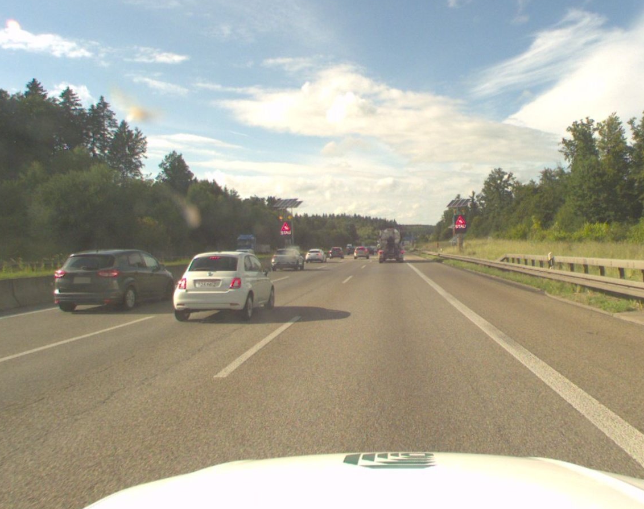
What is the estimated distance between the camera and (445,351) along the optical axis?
8.04m

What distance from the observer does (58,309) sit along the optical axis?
13.2 meters

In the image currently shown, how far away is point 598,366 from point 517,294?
1122 cm

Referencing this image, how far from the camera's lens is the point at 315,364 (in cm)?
762

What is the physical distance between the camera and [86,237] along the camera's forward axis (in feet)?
204

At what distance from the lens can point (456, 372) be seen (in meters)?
6.68

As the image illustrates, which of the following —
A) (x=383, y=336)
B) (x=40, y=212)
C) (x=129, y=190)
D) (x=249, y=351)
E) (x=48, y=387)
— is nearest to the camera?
(x=48, y=387)

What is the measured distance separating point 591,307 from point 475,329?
14.2 ft

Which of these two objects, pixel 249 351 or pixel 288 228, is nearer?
pixel 249 351

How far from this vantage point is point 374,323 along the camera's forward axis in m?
11.5

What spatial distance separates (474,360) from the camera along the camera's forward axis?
24.1 feet

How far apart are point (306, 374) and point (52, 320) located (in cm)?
939

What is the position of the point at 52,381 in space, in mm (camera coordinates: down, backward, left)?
(1507, -7095, 3187)

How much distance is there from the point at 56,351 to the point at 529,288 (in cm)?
1601

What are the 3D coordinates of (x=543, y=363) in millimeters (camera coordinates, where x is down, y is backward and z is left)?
(1417, -7019, -2950)

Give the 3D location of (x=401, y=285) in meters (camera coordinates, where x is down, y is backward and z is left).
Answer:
(1.30, -23.52, -3.57)

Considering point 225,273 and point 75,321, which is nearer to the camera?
point 225,273

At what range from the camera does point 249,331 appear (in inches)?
429

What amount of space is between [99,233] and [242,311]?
5528cm

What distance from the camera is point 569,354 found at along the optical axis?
748 cm

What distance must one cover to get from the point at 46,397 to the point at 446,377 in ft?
14.6

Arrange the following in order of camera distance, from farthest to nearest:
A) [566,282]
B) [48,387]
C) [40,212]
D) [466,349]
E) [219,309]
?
[40,212]
[566,282]
[219,309]
[466,349]
[48,387]
